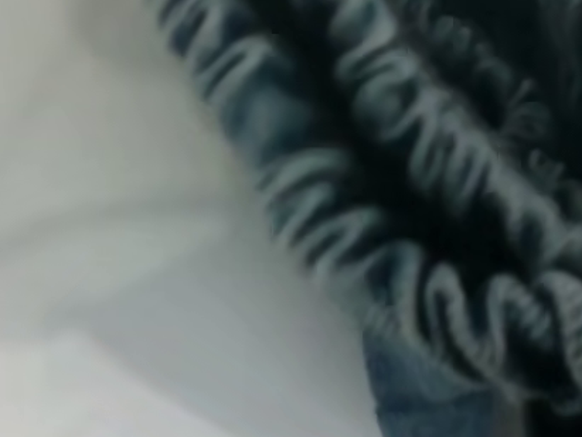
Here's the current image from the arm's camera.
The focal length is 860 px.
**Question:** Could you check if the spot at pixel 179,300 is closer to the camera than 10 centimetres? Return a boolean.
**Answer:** false

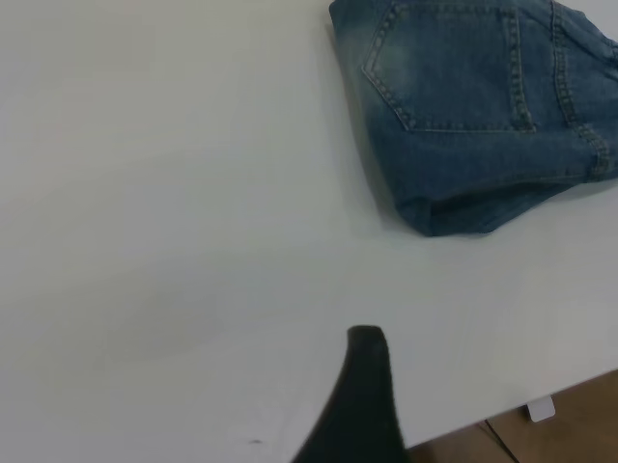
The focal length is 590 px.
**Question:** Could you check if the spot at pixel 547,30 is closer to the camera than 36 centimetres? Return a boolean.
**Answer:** false

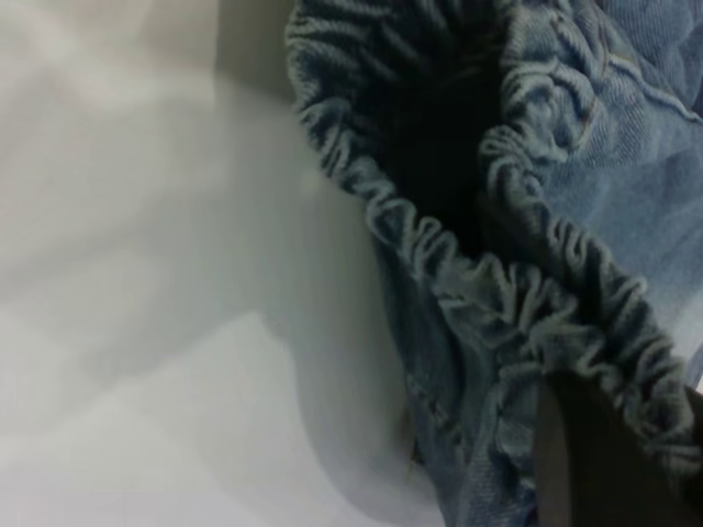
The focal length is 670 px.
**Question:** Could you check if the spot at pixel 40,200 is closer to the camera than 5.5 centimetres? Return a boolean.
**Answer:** false

